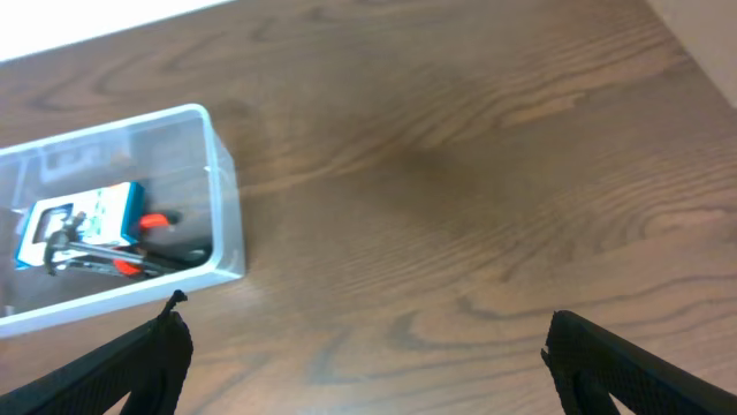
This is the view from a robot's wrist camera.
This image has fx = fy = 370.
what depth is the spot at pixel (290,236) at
435 mm

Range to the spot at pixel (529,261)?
404 mm

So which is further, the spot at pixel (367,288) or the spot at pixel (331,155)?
the spot at pixel (331,155)

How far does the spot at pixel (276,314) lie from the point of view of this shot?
405 mm

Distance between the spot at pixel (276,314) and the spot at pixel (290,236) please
87 mm

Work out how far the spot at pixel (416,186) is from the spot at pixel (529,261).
150 mm

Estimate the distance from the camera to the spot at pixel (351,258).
421 mm

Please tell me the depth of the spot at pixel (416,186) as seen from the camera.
446 mm

